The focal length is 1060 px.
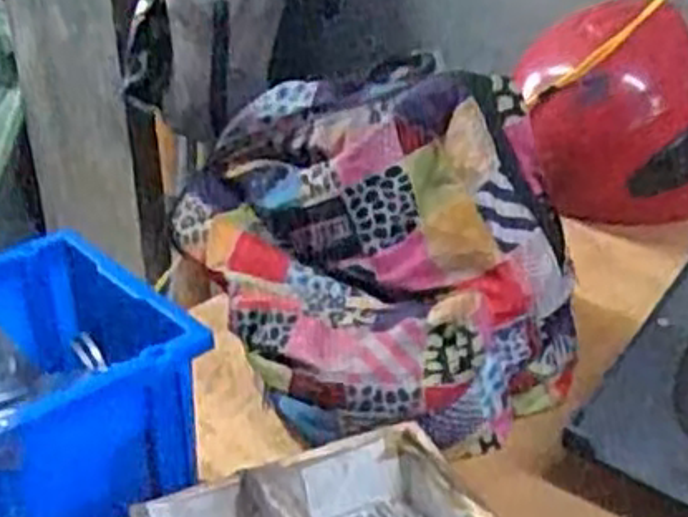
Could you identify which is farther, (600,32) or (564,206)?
(564,206)

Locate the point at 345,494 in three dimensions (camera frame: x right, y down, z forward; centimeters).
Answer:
(0.1, 17.4, 77.2)

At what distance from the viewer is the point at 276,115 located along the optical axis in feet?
3.068

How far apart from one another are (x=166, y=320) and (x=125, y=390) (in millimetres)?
103

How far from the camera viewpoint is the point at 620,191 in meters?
1.185

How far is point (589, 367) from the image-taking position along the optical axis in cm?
95.0

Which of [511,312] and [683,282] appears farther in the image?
[683,282]

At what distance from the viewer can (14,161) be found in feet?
7.848

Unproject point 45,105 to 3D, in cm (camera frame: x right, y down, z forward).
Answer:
(-64.6, -33.1, 228.4)

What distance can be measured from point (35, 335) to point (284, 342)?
0.195 m

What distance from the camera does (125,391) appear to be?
697 mm

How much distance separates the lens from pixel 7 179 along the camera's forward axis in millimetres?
2398

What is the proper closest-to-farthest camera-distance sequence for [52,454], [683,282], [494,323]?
[52,454]
[494,323]
[683,282]

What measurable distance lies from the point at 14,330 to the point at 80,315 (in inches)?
2.04

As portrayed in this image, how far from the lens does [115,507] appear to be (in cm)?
72.9

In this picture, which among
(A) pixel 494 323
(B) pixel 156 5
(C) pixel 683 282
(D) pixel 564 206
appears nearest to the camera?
(A) pixel 494 323

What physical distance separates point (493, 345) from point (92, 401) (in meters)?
0.301

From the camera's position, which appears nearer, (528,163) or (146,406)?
(146,406)

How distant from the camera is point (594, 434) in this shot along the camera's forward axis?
797 millimetres

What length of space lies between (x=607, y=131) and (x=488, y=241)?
0.423 meters

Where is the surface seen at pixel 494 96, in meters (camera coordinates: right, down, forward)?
(0.115, -0.123, 0.812)

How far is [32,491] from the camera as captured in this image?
26.94 inches

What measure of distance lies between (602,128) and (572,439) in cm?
46.5
